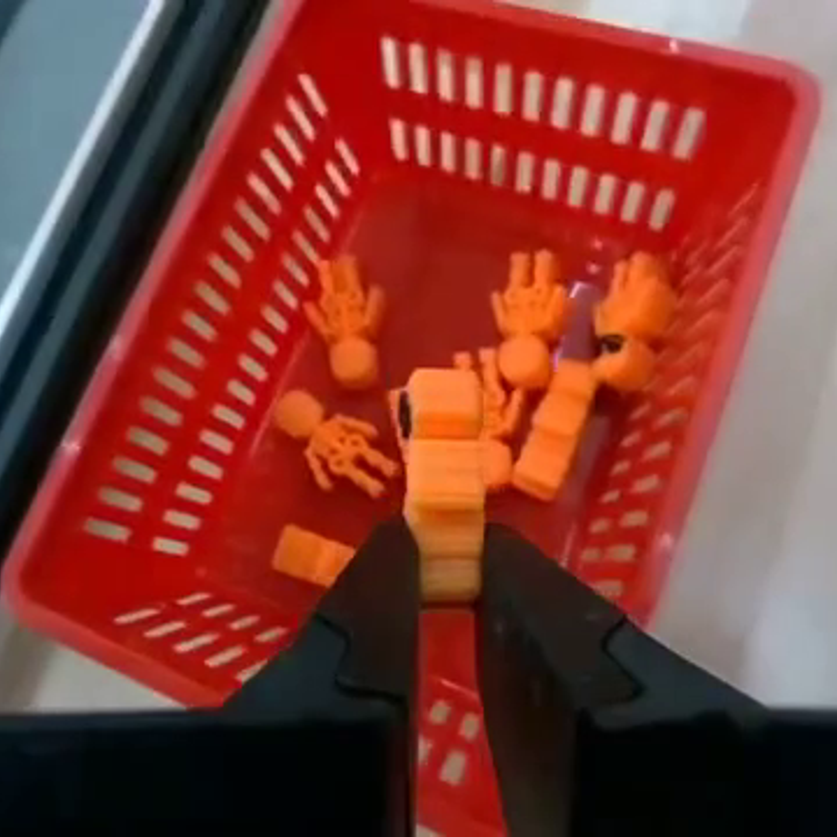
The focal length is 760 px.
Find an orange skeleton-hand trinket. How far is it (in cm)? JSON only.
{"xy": [342, 454], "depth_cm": 18.3}
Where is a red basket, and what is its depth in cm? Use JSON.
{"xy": [456, 131], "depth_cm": 18.6}
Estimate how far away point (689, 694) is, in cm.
6.1
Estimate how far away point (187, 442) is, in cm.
17.7
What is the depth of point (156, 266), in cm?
15.5
